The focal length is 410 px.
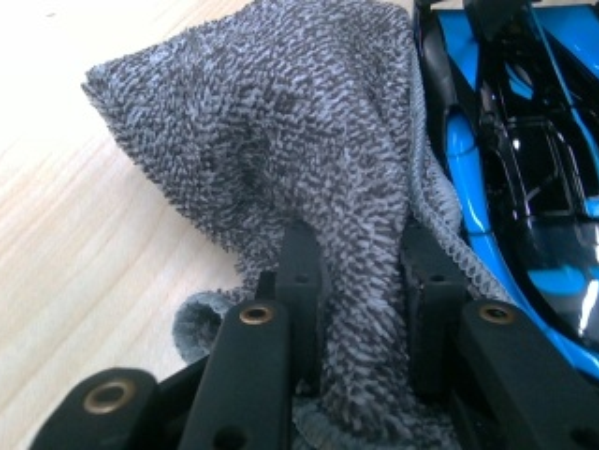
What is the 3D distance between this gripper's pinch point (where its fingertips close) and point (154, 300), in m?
0.06

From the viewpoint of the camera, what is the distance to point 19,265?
0.13m

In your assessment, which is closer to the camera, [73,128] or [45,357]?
[45,357]

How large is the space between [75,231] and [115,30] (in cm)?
9.2

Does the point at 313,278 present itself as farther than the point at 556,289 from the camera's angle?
No

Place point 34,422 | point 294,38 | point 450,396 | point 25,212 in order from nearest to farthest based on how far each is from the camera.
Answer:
point 450,396 → point 294,38 → point 34,422 → point 25,212

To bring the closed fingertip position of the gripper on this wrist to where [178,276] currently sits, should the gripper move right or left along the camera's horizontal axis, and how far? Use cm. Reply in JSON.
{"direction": "left", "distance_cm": 5.1}

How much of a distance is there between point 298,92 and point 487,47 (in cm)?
7.3

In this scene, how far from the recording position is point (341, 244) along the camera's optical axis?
8.0cm

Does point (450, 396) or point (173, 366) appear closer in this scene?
point (450, 396)

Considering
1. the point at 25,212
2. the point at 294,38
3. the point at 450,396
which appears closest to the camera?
the point at 450,396

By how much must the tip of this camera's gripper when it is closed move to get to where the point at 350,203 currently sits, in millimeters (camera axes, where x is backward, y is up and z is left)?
(33, 12, 4)

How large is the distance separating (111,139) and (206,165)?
7.5 cm

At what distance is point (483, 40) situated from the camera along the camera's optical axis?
0.12m

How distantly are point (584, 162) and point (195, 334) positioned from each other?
10.6 centimetres

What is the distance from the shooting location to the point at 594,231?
3.78 inches

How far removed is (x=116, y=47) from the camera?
0.17 m

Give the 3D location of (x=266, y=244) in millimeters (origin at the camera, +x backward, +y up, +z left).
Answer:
(-100, -5, 8)

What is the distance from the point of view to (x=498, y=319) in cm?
6.5

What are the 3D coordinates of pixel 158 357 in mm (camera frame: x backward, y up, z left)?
(-118, -38, 41)

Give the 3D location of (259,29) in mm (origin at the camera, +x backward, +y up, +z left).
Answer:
(-94, 45, 9)

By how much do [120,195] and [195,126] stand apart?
0.206 feet

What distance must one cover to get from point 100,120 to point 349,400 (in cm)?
13.7

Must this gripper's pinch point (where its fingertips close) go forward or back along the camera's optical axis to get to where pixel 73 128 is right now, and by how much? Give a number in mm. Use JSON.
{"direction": "forward", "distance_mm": 40}

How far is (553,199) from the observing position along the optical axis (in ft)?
0.33

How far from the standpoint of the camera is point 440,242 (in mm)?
88

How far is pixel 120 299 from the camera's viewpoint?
12.6cm
